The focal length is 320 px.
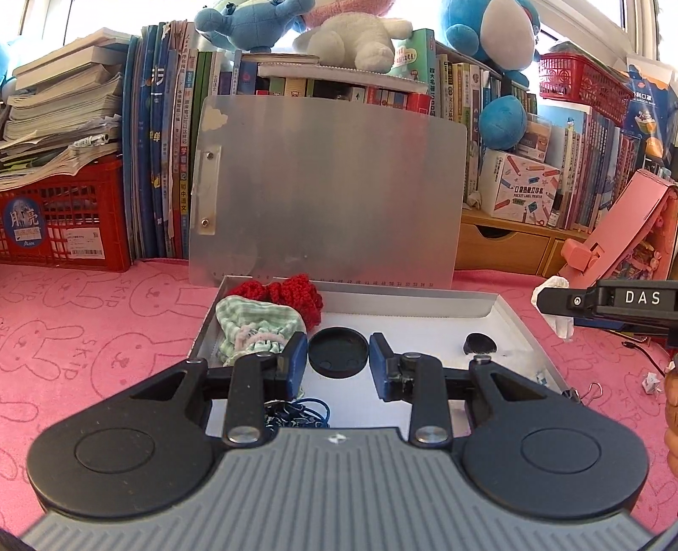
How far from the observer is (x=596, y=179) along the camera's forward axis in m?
0.434

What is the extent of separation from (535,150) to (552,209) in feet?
0.329

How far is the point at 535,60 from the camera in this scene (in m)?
0.419

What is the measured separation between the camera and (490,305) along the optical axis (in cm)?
33.1

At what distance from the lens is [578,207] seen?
0.455m

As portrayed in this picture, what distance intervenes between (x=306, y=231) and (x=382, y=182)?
3.99 inches

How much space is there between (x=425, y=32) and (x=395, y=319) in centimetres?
35.8

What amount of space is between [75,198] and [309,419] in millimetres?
361

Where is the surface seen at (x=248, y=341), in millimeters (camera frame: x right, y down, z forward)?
(-60, 49, 199)

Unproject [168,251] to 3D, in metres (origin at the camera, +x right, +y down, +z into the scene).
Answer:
(-0.214, -0.019, 0.357)

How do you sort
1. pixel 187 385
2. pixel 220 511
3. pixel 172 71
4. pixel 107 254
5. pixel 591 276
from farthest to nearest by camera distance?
pixel 591 276 → pixel 107 254 → pixel 172 71 → pixel 187 385 → pixel 220 511

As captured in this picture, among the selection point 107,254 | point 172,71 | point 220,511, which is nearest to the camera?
point 220,511

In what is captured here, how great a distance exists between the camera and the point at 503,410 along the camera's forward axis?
0.208 ft

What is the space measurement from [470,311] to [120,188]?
1.405 feet

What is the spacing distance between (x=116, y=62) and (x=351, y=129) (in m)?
0.291

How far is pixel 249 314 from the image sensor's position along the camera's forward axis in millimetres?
223

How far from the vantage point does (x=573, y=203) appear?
0.430 metres

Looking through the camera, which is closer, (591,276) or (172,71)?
(172,71)

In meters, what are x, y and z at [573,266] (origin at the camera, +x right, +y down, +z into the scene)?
(0.346, 0.000, 0.373)

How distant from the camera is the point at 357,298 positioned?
1.029ft

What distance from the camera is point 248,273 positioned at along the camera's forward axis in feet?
1.133

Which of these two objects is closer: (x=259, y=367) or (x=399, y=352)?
(x=259, y=367)
